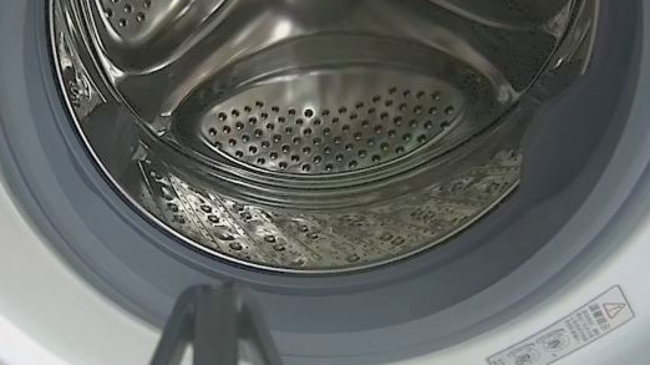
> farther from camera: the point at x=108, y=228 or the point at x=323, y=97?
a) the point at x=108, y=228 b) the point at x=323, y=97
b
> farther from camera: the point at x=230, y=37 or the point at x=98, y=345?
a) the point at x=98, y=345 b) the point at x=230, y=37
b
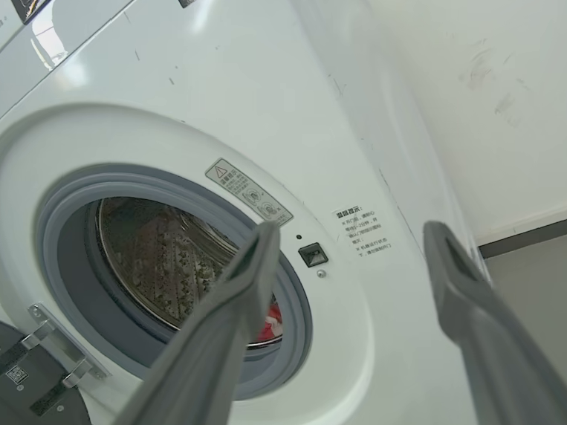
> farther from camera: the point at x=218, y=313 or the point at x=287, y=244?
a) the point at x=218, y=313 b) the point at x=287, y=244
b
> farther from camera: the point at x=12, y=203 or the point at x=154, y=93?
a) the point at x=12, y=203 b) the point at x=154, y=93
a
